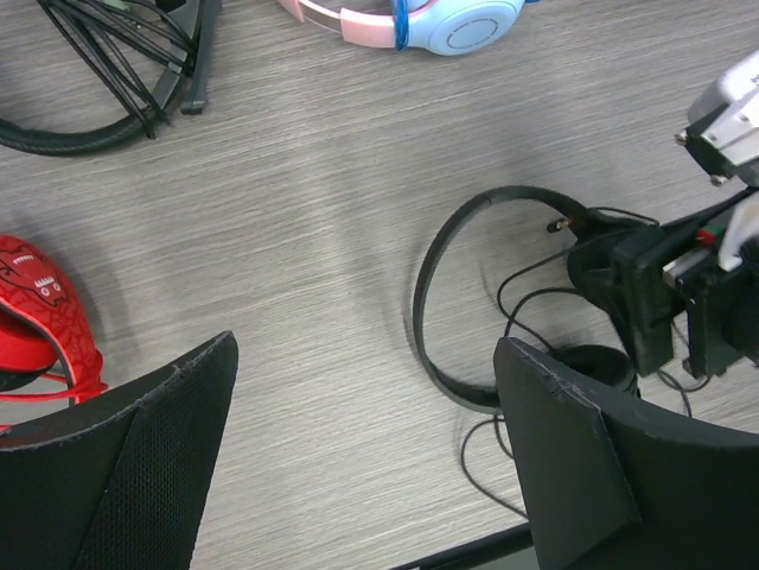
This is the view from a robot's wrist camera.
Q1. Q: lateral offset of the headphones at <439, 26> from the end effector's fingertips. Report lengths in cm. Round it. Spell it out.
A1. Right: four centimetres

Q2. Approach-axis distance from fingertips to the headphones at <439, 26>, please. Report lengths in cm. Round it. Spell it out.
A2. Twenty-two centimetres

